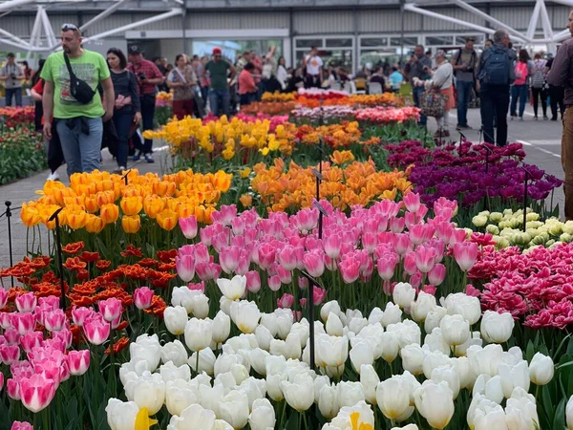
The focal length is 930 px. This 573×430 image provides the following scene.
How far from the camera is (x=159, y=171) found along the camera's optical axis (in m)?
11.6

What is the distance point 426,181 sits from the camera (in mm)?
5988

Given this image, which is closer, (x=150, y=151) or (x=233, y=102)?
(x=150, y=151)

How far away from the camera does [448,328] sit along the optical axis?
8.27 ft

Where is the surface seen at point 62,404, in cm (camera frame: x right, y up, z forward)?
(-62, -52, 256)

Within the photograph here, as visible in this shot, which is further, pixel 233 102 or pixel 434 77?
pixel 233 102

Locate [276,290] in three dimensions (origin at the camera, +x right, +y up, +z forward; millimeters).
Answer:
(-36, -267, 3312)

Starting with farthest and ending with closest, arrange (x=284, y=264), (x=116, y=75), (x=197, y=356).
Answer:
(x=116, y=75), (x=284, y=264), (x=197, y=356)

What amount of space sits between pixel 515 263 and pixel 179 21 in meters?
38.3

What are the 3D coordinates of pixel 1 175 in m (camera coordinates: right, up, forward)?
(-3.70, 0.51, 12.06)

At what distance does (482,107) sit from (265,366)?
10718 millimetres

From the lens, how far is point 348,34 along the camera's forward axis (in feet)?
134

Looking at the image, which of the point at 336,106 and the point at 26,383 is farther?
the point at 336,106

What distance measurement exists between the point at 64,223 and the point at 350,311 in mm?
1890

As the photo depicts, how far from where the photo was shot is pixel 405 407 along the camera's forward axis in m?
2.10

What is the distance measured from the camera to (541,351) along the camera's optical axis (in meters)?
2.72

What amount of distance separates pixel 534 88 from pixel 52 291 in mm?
20349

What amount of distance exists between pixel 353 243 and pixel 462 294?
3.13 ft

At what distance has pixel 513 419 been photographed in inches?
76.8

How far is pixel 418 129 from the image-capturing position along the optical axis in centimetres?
1316

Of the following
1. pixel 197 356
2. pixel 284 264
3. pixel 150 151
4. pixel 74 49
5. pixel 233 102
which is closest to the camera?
pixel 197 356

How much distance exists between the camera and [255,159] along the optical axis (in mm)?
9023

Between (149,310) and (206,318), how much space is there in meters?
0.56
